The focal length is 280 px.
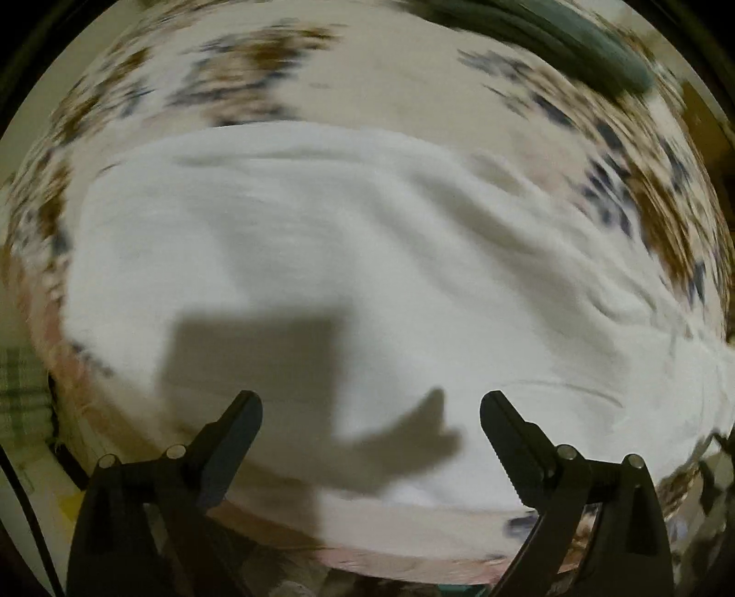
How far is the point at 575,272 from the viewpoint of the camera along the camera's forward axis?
16.4 cm

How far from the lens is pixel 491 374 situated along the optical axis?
171 millimetres

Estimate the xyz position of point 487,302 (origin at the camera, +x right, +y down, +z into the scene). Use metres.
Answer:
(0.075, -0.005, 0.167)

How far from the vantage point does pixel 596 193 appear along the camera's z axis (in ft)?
0.565

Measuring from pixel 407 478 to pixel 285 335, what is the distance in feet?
0.410

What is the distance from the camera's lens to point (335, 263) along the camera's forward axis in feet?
0.571

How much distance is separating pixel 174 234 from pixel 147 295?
55 millimetres

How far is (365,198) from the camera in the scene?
0.565 feet

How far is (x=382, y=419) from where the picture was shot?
16.9 centimetres

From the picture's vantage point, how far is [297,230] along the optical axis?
0.575ft

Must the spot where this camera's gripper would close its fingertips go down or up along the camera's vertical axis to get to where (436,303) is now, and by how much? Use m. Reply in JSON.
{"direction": "up", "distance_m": 0.039}

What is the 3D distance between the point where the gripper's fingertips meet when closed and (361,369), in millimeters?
43

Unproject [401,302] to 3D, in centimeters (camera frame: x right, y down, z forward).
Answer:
(2.0, -0.5, 17.2)

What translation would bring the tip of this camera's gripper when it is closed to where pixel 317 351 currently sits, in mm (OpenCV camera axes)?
(-32, -9, 43)

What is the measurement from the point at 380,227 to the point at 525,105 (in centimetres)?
20.8

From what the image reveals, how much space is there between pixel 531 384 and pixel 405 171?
0.563ft

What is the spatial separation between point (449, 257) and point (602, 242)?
14.7 centimetres

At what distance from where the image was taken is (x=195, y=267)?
7.04 inches

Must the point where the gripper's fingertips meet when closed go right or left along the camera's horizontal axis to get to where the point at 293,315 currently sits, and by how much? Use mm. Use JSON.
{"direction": "left", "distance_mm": 47}

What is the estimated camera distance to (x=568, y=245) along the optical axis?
166 millimetres

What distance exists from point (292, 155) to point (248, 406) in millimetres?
171

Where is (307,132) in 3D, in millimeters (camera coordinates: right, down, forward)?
(-47, -137, 180)
